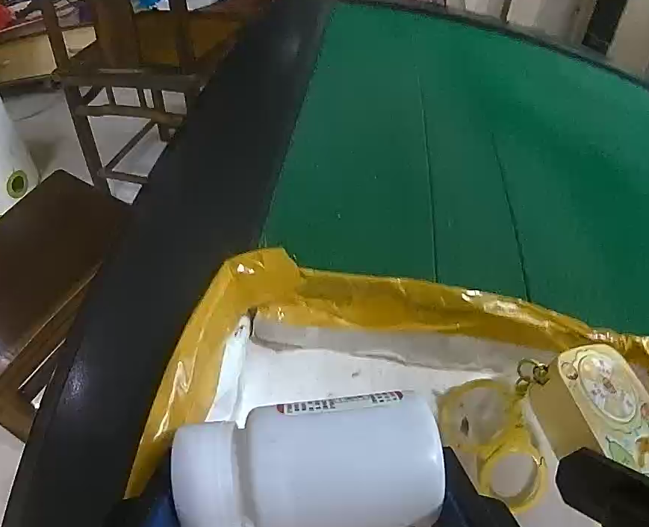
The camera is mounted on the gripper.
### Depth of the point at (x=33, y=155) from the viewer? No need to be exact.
The depth is 133 centimetres.

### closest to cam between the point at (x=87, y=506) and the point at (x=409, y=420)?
The point at (x=409, y=420).

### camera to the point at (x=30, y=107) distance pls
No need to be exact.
Maybe 155 centimetres.

